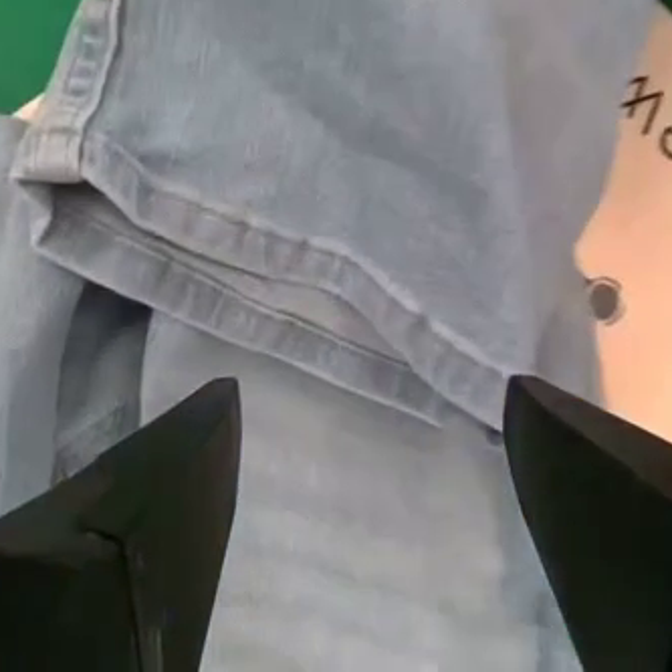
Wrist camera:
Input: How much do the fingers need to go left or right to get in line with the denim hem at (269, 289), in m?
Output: left: 0.025 metres
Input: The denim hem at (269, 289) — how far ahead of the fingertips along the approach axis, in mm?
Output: about 115 millimetres
